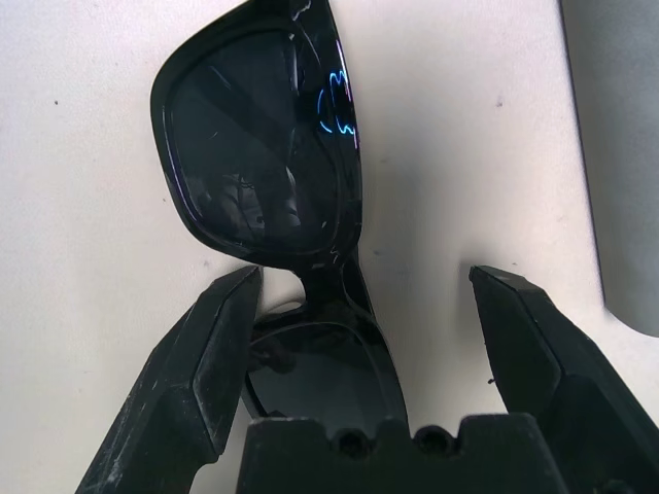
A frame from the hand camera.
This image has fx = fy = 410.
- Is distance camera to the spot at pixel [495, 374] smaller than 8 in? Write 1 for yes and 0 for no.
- 1
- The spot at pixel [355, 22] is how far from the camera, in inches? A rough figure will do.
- The depth is 4 in.
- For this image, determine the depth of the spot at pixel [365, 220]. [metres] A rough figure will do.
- I'd estimate 0.13 m.
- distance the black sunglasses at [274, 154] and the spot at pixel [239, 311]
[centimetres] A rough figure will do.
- Best guess: 4 cm.
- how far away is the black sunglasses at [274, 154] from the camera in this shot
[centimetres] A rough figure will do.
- About 11 cm from the camera.
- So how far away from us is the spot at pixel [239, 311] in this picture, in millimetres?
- It's about 104 mm away.
